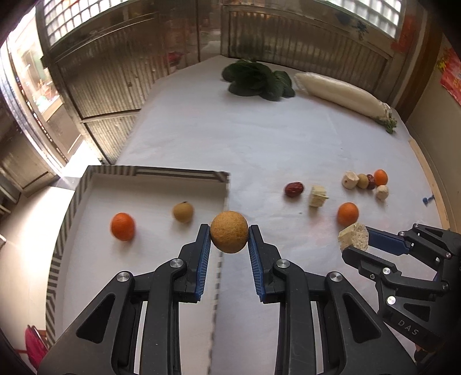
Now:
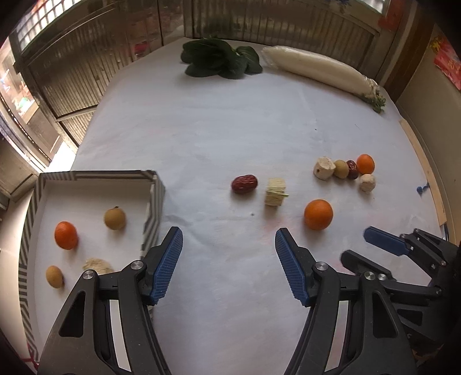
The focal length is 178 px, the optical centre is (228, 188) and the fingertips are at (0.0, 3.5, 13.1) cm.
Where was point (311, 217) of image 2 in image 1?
[343, 216]
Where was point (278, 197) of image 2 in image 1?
[321, 199]
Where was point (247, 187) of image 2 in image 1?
[298, 191]
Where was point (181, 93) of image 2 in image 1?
[226, 109]
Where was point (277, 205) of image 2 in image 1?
[318, 206]
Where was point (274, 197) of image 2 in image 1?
[318, 199]
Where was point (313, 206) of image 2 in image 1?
[344, 207]
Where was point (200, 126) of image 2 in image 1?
[248, 139]
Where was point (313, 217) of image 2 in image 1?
[344, 216]
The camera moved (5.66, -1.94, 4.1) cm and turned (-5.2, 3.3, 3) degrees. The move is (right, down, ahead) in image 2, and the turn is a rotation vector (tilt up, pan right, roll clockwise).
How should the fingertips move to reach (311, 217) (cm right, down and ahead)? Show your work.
Match in image 1: (343, 216)
Lens distortion: too large to triangulate
Estimated depth: about 16.0 cm
Right of the camera: about 8.3 cm
Down from the camera: about 2.9 cm
From the fingertips = (right, down, depth) - fingertips = (8.3, 2.9, 16.0) - (0.0, 3.5, 13.1) = (8.3, -0.6, 2.9) cm
Between the fingers? no
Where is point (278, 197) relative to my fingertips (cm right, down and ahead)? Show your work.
Match in image 1: (321, 199)
Lens distortion: too large to triangulate
Estimated depth: about 16.7 cm
Right of the camera: about 4.9 cm
Down from the camera: about 0.9 cm
From the fingertips = (right, down, depth) - fingertips = (4.9, 0.9, 16.7) - (0.0, 3.5, 13.1) = (4.9, -2.6, 3.6) cm
Between the fingers? no
